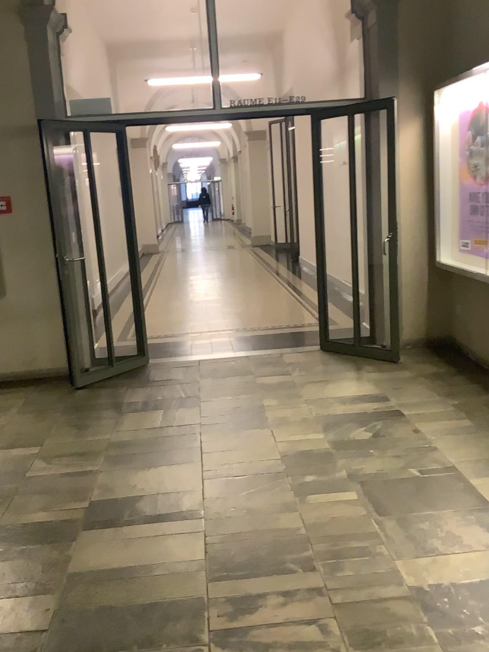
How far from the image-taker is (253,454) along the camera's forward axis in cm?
384

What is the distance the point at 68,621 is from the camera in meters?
2.44

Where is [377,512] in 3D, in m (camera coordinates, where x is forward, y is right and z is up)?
(3.07, 0.61, -0.87)

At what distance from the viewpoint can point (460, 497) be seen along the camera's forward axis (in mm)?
3162

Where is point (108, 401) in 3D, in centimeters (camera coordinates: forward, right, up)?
(492, -102, -57)

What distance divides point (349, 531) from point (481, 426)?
1487 mm

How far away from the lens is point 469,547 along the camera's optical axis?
275 cm

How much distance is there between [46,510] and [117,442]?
884 mm

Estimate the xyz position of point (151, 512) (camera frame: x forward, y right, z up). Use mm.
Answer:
(3202, -451, -907)

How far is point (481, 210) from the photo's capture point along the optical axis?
4791 mm

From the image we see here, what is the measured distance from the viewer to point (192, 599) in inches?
99.2

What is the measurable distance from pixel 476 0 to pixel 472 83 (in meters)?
0.58

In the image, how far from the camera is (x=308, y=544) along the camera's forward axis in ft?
9.34

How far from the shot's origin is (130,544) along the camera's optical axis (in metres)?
2.93

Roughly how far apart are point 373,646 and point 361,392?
2.70m

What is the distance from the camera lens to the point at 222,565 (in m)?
2.73
